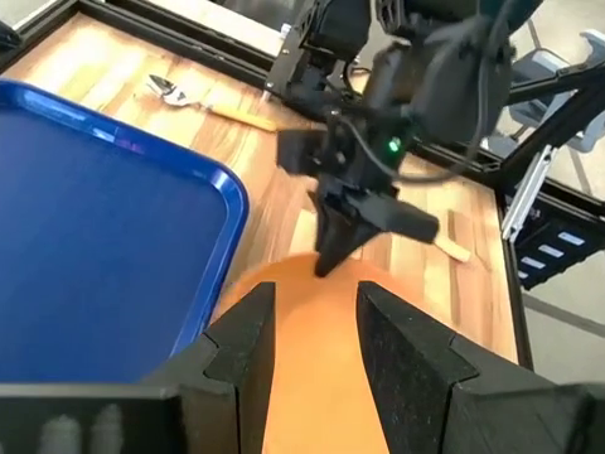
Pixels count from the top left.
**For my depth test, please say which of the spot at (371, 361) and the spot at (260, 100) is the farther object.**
the spot at (260, 100)

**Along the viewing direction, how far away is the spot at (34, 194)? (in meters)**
0.414 meters

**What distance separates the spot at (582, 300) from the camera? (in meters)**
2.072 meters

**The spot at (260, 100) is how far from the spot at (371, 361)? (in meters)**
0.593 meters

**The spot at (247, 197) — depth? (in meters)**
0.488 meters

